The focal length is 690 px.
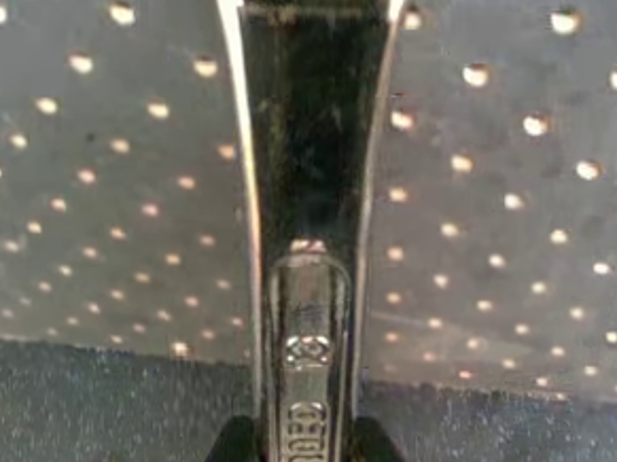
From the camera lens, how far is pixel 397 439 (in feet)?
0.81

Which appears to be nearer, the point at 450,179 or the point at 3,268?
the point at 450,179

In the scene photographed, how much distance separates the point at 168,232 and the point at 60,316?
0.09m

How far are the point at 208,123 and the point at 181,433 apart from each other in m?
0.15

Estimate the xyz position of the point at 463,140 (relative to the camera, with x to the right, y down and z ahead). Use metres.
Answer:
(0.032, -0.019, 0.142)

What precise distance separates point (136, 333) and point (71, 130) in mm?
116

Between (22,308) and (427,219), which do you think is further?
(22,308)

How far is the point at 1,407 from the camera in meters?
0.27

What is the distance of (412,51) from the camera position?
0.406 feet

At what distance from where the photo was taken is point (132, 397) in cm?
26.3

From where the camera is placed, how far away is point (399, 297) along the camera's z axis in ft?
0.67

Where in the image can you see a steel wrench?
(306, 145)

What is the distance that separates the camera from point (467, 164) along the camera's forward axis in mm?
150

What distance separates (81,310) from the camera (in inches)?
9.61

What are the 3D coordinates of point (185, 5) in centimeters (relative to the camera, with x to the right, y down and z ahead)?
(-2.2, -4.1, 12.1)

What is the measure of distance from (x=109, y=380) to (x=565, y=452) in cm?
16.9

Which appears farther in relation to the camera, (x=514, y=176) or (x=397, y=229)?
(x=397, y=229)

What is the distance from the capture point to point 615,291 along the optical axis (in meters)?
0.18
